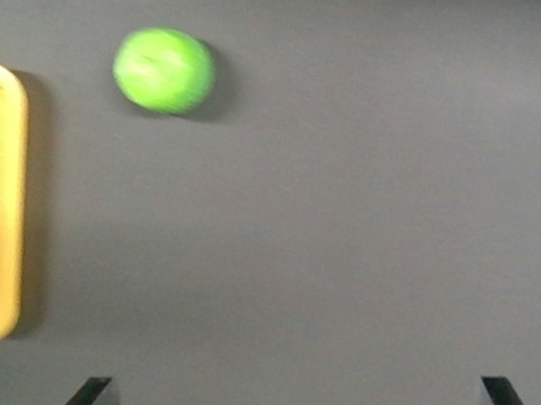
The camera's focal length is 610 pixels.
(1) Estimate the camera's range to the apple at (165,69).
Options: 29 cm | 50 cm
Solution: 50 cm
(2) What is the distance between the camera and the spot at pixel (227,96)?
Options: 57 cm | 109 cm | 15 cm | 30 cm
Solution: 57 cm
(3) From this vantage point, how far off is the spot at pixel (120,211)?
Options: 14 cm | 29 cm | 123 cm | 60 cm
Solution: 60 cm
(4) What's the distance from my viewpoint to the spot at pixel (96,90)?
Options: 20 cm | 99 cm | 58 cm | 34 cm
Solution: 58 cm
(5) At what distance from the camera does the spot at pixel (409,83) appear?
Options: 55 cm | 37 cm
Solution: 55 cm
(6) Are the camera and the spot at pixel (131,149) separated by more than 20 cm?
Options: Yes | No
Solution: Yes
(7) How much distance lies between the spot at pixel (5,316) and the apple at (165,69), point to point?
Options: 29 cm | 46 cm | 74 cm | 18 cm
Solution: 29 cm
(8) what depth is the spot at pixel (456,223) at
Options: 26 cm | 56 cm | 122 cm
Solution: 56 cm
